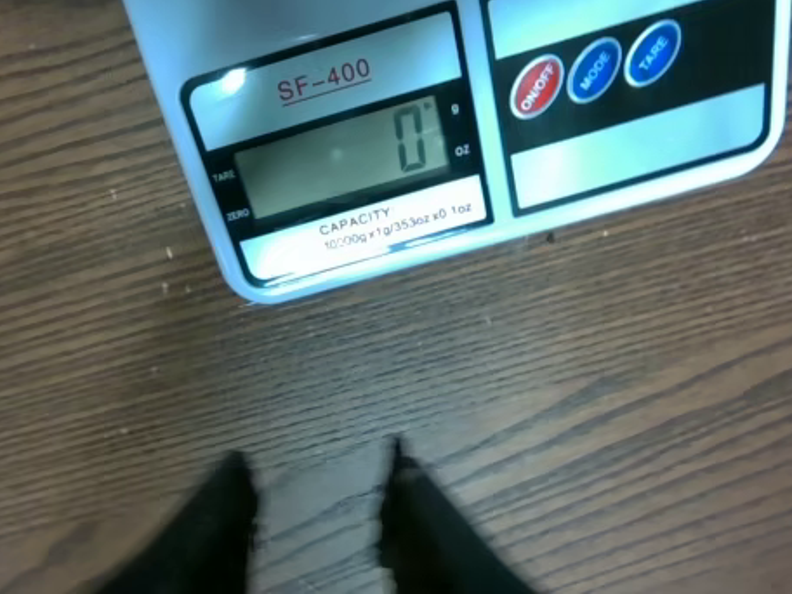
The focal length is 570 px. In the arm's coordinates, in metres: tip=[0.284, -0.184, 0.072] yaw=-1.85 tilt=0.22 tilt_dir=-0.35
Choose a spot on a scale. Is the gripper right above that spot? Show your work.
Scale: at (421, 113)
Spot straight below the gripper: (322, 329)
Gap right in the picture ≈ 0.024 m
Gap up in the picture ≈ 0.063 m
Picture right, in the arm's axes = (cos(yaw), sin(yaw)) = (cos(-1.85), sin(-1.85)) = (-0.276, -0.961)
Picture up, in the arm's axes = (-sin(yaw), cos(yaw)) = (0.961, -0.276)
Move = gap right · picture right + gap up · picture up = 0.024 · (-0.276, -0.961) + 0.063 · (0.961, -0.276) = (0.054, -0.040) m
Goal = tip + move = (0.284, -0.184) + (0.054, -0.040) = (0.338, -0.224) m
Length of the move = √(0.054² + (-0.040)²) = 0.067 m
Lined up (within 0.02 m)? 0.067 ≥ 0.02, so no
